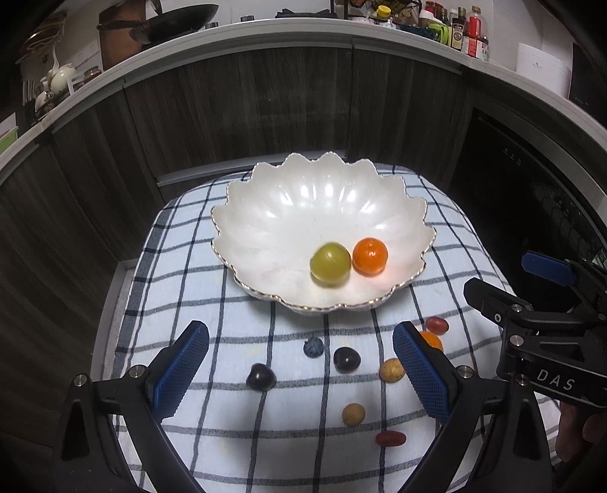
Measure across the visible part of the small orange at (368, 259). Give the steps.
Real size ≈ 4.8 cm
Edge pixels: (364, 275), (375, 238)
Apparent size = √((375 - 364)² + (275 - 238)²) = 39 px
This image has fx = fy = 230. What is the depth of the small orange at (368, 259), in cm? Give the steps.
Distance = focal length · real size / apparent size = 230 · 4.8 / 39 = 28.3 cm
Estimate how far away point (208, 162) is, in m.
0.59
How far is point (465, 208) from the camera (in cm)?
63.7
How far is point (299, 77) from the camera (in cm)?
44.2
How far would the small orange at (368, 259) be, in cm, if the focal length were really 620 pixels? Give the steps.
Distance = focal length · real size / apparent size = 620 · 4.8 / 39 = 76.3 cm
